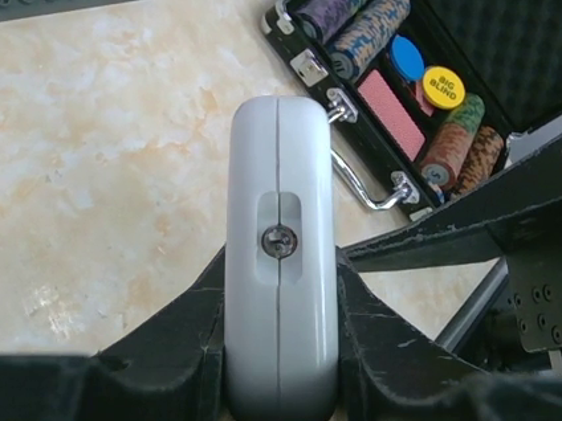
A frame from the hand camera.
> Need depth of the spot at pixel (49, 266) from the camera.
32.4 centimetres
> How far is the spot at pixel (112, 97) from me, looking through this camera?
38.3 centimetres
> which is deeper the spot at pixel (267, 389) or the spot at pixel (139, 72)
the spot at pixel (139, 72)
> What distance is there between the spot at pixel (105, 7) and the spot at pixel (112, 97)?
7.1 centimetres
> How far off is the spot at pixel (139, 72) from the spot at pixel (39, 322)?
18.6 centimetres
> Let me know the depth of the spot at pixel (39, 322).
31.2 centimetres
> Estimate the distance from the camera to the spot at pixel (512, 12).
62.5 centimetres
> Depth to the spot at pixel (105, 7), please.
40.0 centimetres
